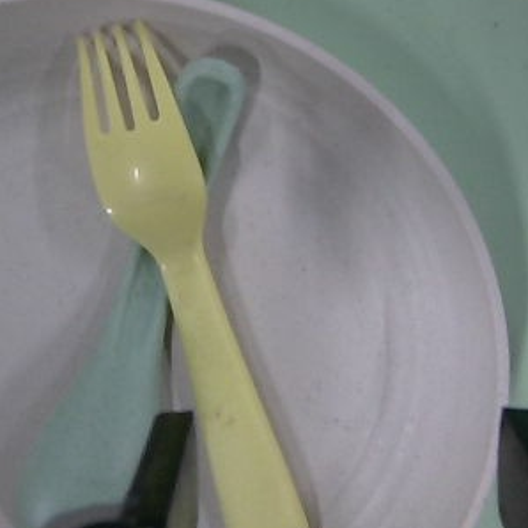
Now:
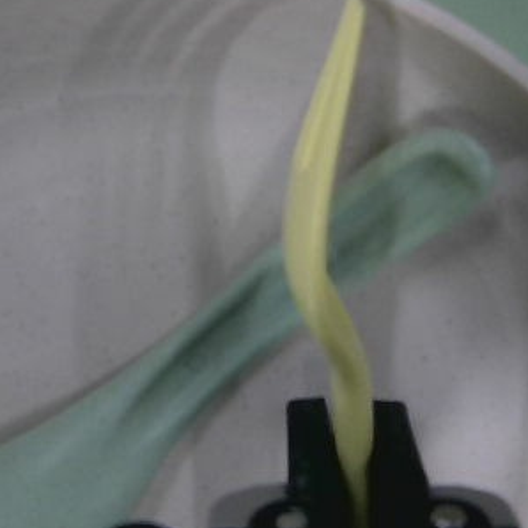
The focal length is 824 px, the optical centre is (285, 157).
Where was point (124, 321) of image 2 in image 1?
[111, 235]
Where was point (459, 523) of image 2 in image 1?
on the gripper
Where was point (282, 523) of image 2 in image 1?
on the gripper
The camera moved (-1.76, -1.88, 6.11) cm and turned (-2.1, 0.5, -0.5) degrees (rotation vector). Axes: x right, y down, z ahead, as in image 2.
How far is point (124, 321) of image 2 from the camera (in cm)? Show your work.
In image 1: (111, 235)
Lens distortion: small
Corrected for the turn = (111, 235) rotated by (2.1, -0.5, 0.5) degrees = (103, 203)
Shift in y = 203 - 321 = -118 px
Pixels from centre = 203 - 157 = 46 px
Depth = (focal length · move down - pixels from centre · move ahead) / shift = (824 · (-1.88) - 46 · 6.11) / (-118) = (-1549.12 - 281.06) / (-118) = -1830.18 / (-118) = 15.5 cm
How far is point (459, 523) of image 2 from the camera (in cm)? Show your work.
In image 1: it moves with the camera, so can't triangulate
Estimated depth ≈ 11.2 cm
